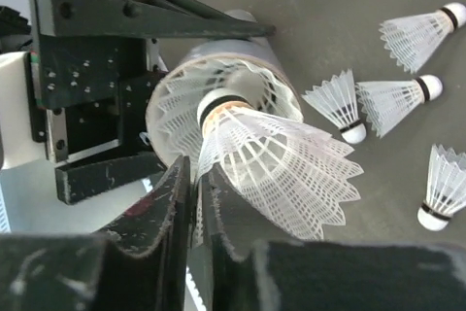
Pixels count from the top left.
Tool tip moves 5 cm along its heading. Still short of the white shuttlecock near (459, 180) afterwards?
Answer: Yes
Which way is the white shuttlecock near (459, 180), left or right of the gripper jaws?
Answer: Right
